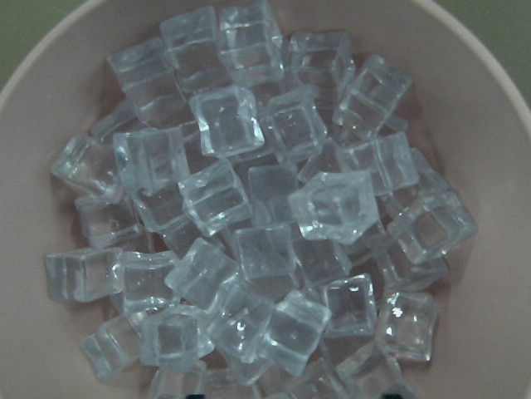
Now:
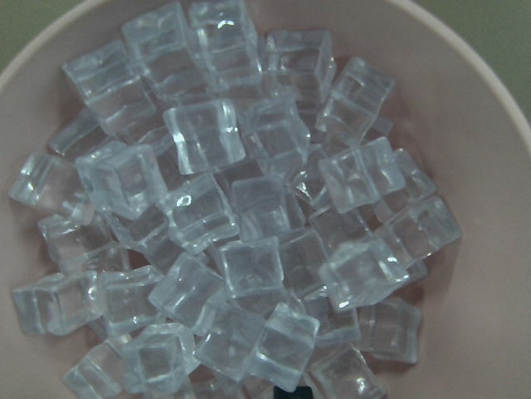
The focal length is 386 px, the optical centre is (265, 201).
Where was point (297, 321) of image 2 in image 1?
[308, 308]
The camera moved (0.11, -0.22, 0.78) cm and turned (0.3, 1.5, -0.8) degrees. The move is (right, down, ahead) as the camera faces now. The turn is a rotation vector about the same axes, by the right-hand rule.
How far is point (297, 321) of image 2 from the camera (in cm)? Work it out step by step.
Same point in image 1: (308, 308)
Lens distortion: small
Without the rotation = (308, 308) rotated by (-0.3, -1.5, 0.8) degrees = (296, 310)
Shift in y = 310 - 321 = -11 px
Pixels from centre = 310 - 201 = 109 px
Depth = (focal length * move down - pixels from centre * move ahead) / shift = (386 * (-0.22) - 109 * 0.78) / (-11) = (-84.92 - 85.02) / (-11) = -169.94 / (-11) = 15.4 cm
